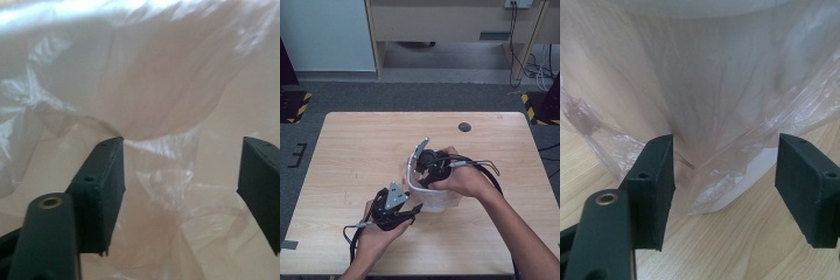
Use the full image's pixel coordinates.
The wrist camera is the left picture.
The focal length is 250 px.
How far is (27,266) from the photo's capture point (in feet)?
0.173

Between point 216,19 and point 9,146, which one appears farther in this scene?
point 216,19

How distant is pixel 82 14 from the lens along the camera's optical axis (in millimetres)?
222

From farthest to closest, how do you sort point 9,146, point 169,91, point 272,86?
point 272,86 > point 169,91 > point 9,146

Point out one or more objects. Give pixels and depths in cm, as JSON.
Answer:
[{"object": "crumpled bag", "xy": [160, 99], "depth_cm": 22.8}]

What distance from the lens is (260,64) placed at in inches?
9.97

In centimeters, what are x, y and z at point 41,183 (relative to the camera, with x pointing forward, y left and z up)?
(21.5, 8.1, -3.6)

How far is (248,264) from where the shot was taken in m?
0.220

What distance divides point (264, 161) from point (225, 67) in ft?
0.591

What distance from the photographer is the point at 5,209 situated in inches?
8.21

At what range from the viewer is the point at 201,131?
0.238 metres

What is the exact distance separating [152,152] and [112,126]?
42mm

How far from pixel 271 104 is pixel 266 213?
195mm

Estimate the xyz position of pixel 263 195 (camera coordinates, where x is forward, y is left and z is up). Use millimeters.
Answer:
(87, -44, -20)

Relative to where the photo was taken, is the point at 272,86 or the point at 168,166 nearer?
the point at 168,166

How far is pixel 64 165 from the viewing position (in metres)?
0.220

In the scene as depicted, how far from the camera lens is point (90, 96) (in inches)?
8.74

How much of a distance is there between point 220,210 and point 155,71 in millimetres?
140
